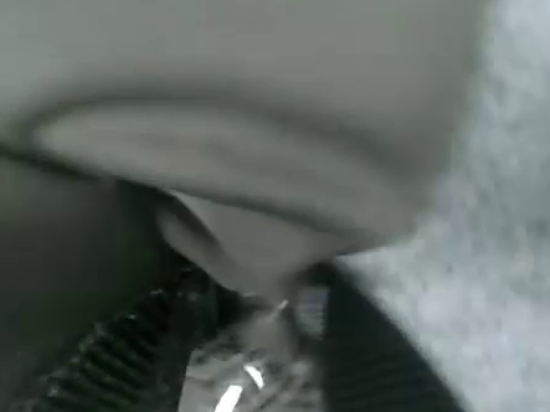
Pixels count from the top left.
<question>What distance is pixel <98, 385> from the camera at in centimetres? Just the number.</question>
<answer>9.2</answer>
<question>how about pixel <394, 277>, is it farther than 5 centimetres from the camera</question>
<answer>yes</answer>
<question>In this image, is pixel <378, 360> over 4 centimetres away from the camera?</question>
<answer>yes</answer>
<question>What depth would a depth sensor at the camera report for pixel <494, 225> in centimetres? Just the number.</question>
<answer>11.9</answer>
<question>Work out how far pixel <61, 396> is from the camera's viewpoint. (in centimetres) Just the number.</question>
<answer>8.8</answer>
